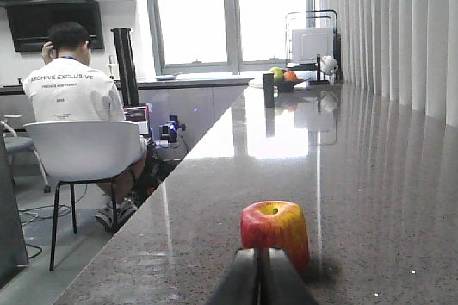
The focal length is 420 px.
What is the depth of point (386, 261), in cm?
43.0
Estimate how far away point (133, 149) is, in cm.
245.9
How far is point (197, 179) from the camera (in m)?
0.760
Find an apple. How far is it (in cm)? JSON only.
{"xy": [274, 233], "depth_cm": 37.7}
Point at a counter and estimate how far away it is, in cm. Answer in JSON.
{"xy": [399, 237], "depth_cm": 48.4}
